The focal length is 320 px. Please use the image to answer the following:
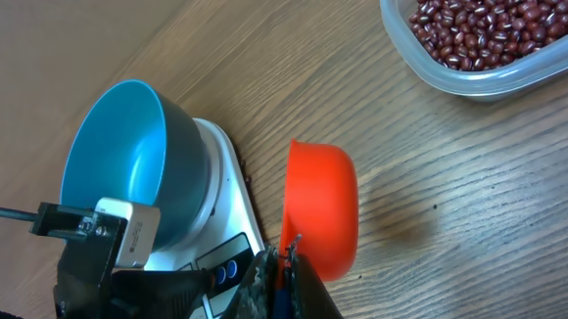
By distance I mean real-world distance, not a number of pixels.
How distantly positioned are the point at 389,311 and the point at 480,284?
0.063m

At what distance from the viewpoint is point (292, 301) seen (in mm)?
74

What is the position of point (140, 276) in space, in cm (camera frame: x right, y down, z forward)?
(-10.8, 8.8, 24.3)

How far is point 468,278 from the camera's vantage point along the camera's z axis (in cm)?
20.2

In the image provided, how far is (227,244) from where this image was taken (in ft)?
0.958

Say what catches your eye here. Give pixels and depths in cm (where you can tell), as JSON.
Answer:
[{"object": "flat white scale", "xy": [232, 187], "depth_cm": 30.3}, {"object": "clear tub", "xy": [469, 82]}, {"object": "orange plastic scoop", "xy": [322, 207], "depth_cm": 11.7}]

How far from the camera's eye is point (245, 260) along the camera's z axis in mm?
280

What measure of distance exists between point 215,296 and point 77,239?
13.4 centimetres

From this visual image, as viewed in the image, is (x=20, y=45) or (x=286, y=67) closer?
(x=286, y=67)

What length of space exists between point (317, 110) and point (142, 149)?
0.665 feet

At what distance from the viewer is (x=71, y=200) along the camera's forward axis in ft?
1.062

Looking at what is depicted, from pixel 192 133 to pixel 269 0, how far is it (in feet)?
0.632

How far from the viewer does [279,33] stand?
0.345 meters

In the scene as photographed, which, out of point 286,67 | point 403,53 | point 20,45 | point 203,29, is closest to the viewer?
point 403,53

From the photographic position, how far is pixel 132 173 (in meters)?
0.361

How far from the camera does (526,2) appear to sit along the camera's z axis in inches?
6.86

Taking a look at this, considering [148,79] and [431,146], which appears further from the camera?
[148,79]

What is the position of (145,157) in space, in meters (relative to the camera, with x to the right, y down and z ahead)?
(-0.154, -0.003, 0.357)
